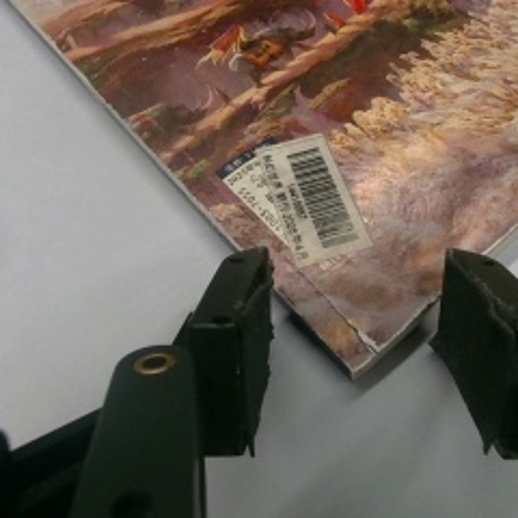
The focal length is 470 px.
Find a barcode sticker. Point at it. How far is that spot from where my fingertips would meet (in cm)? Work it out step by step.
Where the fingertips would meet: at (350, 290), depth ≈ 11.4 cm
Barcode sticker: at (311, 197), depth ≈ 11.3 cm
Ahead = object depth - fingertip depth = 11.3 - 11.4 = -0.1 cm
Right of the fingertips ≈ -0.9 cm
Down from the fingertips ≈ -2.2 cm
Total distance = √(ahead² + right² + down²) = √((-0.1)² + (-0.9)² + (-2.2)²) = 2.4 cm
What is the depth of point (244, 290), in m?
0.079
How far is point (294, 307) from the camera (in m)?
0.098
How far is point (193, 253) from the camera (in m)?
0.122
